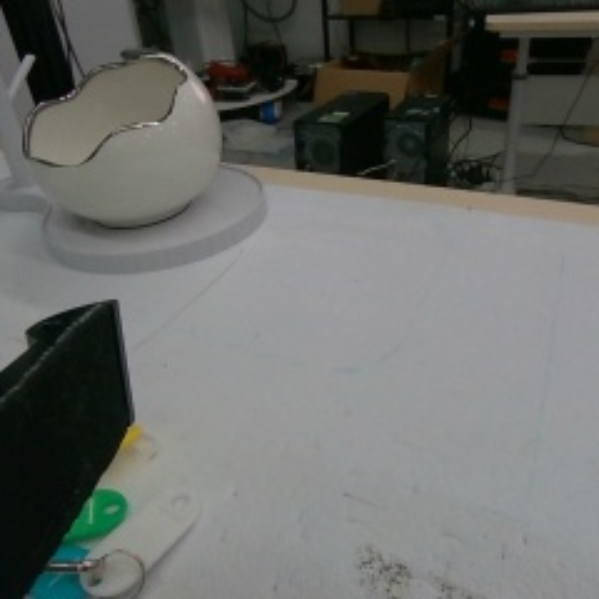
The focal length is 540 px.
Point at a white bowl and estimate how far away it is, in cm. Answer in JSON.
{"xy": [123, 141], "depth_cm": 32.5}
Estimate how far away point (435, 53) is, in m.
2.487
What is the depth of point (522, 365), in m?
0.262
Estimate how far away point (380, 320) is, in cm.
29.9
